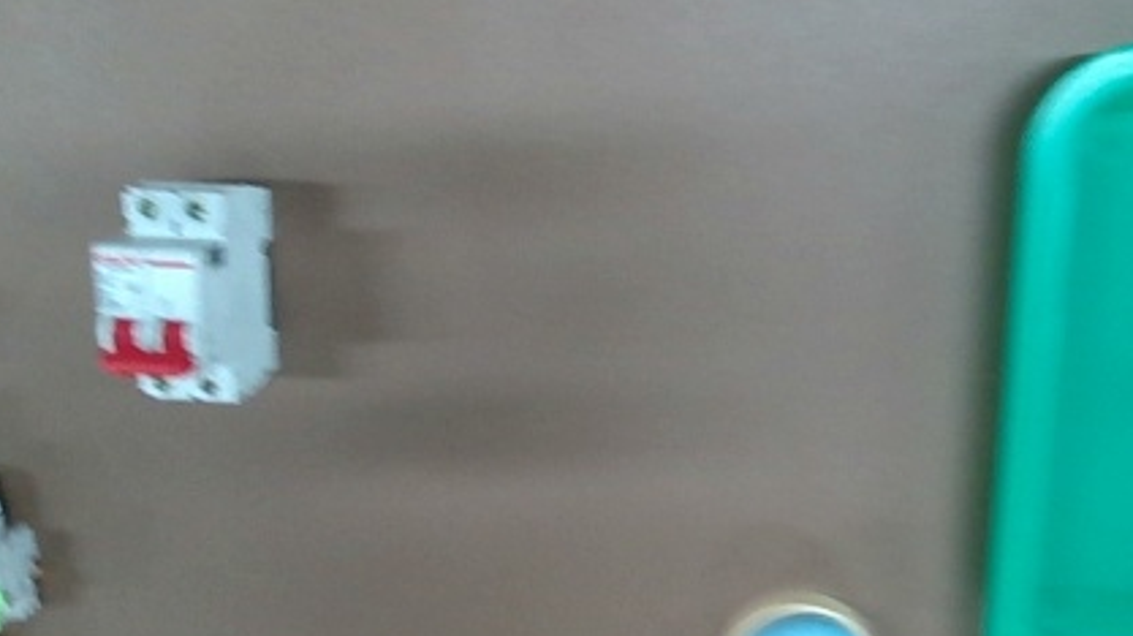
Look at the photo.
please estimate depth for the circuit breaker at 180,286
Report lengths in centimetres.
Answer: 35.4 centimetres
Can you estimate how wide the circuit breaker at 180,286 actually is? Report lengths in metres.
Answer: 0.063 metres
